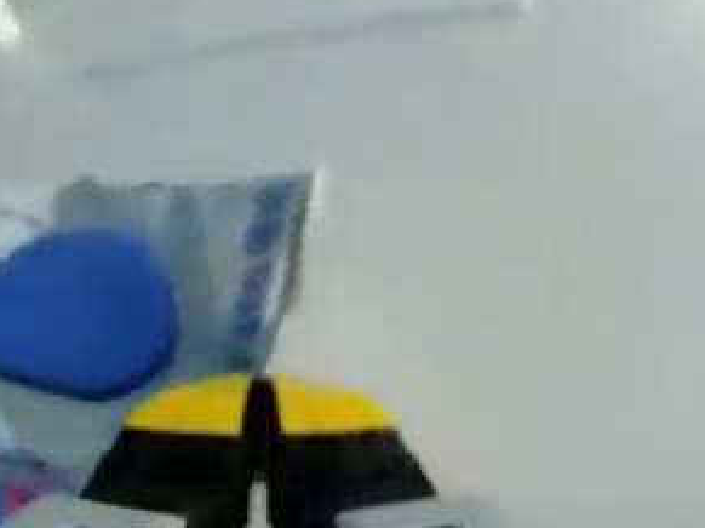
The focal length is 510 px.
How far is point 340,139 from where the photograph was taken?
0.226 m

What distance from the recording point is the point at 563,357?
0.153 metres

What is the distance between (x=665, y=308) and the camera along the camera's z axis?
15.1 centimetres

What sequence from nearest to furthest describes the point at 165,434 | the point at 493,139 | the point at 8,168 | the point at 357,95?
the point at 165,434
the point at 493,139
the point at 357,95
the point at 8,168

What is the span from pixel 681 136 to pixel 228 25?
0.923 ft

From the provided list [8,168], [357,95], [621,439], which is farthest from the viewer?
[8,168]

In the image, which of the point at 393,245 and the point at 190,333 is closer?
the point at 190,333

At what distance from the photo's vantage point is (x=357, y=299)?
0.181 meters

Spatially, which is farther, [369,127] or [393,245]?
[369,127]

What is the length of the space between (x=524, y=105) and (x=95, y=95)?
0.876 feet

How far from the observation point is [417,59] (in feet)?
0.812

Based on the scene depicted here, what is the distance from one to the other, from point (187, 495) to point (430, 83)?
0.695ft

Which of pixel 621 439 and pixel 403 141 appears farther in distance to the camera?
pixel 403 141

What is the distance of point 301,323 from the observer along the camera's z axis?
0.180 metres

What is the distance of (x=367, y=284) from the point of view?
0.183 metres

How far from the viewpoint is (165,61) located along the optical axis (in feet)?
0.990

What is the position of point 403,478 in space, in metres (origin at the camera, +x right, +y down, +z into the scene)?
(0.010, 0.036, 0.082)

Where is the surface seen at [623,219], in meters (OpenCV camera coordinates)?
(0.102, -0.011, 0.173)

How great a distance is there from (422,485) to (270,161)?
0.177 meters

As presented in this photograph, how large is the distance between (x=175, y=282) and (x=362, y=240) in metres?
0.070

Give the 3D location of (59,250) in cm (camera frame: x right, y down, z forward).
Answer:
(-11.8, -0.1, 18.6)

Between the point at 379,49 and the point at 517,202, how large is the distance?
0.407 feet

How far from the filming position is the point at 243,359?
15.4 cm
